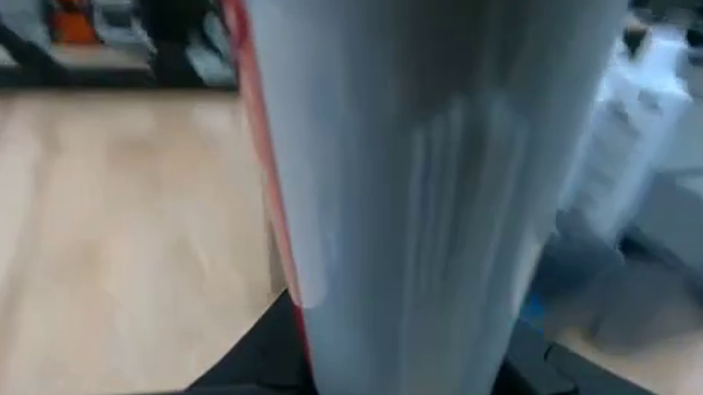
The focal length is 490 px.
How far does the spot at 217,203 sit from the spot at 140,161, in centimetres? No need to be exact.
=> 11 centimetres
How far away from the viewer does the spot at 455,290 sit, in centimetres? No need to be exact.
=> 6 centimetres
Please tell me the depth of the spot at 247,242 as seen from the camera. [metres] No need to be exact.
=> 0.39 metres
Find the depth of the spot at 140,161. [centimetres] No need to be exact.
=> 48 centimetres
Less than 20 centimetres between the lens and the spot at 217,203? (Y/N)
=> N
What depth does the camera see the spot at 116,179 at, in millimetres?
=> 440 millimetres
